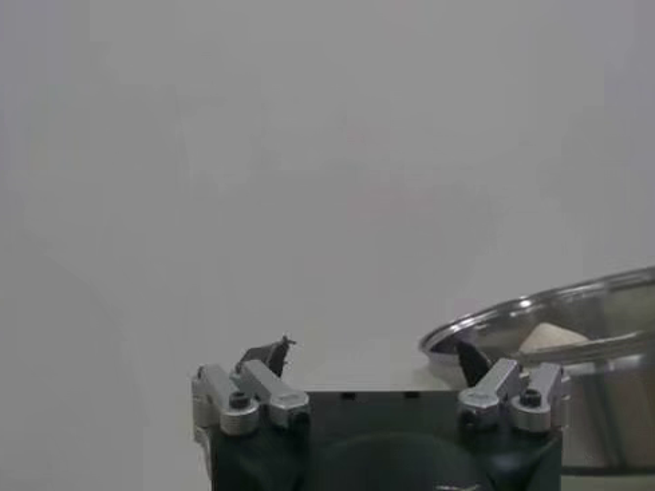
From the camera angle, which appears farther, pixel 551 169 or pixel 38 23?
pixel 551 169

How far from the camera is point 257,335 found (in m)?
0.559

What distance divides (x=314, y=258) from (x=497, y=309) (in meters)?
0.235

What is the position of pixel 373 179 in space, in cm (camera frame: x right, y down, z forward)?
(6.2, -8.8, 59.2)

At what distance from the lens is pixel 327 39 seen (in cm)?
58.9

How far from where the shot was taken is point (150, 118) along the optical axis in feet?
1.813

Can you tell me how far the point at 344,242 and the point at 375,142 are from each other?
0.142 meters

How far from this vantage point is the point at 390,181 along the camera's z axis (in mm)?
596

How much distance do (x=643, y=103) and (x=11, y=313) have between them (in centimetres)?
93.8

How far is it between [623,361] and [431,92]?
1.551 feet

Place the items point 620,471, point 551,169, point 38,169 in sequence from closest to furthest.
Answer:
1. point 620,471
2. point 38,169
3. point 551,169

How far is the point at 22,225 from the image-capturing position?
530 millimetres

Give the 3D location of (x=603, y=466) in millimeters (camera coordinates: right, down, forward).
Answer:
(151, 121, 232)

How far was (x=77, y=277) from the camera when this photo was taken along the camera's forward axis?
534 mm

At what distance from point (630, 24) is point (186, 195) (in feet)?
2.377

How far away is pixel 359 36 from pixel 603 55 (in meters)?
0.392

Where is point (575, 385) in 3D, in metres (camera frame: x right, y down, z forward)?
(0.139, 0.079, 0.238)

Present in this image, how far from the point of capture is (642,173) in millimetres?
685

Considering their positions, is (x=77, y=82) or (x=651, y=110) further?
(x=651, y=110)

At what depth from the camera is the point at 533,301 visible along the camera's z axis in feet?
1.510

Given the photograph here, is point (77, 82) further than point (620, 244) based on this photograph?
No

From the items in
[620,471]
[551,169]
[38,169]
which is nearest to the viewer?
[620,471]

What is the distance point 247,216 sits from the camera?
1.851 feet
